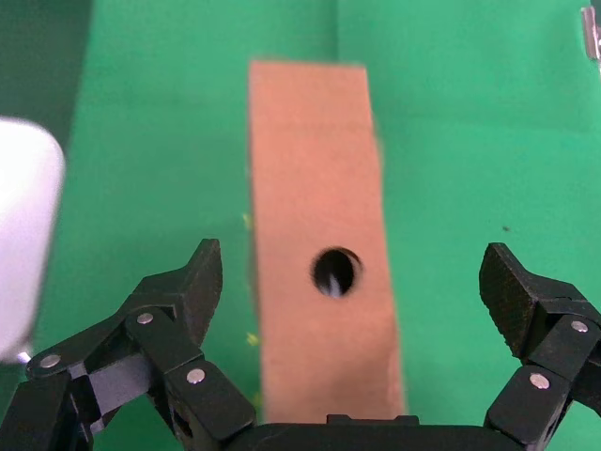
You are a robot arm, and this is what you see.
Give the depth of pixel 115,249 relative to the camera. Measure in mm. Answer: 429 mm
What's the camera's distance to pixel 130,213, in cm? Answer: 43.8 cm
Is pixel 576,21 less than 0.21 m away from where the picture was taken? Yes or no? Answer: No
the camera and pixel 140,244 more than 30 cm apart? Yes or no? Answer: Yes
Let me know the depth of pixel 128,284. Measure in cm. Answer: 41.9 cm
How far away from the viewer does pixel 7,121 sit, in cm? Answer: 48.2 cm
